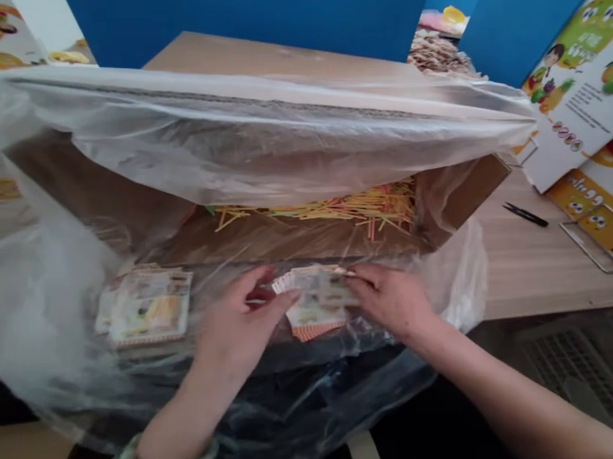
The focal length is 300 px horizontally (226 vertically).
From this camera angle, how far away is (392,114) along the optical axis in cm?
21.2

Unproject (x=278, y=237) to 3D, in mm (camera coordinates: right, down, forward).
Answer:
(-37, 14, 465)

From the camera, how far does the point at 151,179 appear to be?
200 millimetres

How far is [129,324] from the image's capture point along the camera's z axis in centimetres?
41.0

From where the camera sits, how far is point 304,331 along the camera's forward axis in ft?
1.311

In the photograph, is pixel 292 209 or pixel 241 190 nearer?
pixel 241 190

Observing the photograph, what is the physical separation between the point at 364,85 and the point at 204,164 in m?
0.153

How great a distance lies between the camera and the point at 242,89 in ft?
0.704

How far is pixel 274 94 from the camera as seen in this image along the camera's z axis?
0.212m

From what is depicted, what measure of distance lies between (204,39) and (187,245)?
0.409 meters

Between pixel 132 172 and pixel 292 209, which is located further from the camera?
pixel 292 209

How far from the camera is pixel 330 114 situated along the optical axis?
206 mm

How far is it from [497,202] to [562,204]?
0.155 meters

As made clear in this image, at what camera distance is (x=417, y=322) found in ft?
0.976

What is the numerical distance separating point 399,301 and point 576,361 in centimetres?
90.9

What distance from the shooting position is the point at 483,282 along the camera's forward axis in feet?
1.280

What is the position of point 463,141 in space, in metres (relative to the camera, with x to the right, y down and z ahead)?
(0.124, -0.093, 0.206)

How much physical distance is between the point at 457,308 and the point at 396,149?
0.311 metres

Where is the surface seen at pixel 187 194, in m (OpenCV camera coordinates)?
(-0.073, -0.031, 0.207)

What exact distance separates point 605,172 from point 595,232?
0.543ft
